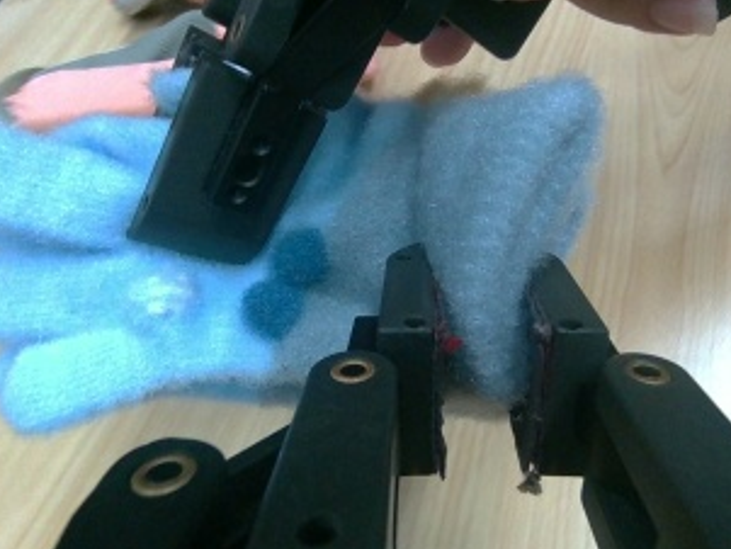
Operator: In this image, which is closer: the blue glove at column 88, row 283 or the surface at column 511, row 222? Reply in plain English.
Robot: Weighing the blue glove at column 88, row 283 against the surface at column 511, row 222 for camera distance, the nearer is the surface at column 511, row 222.
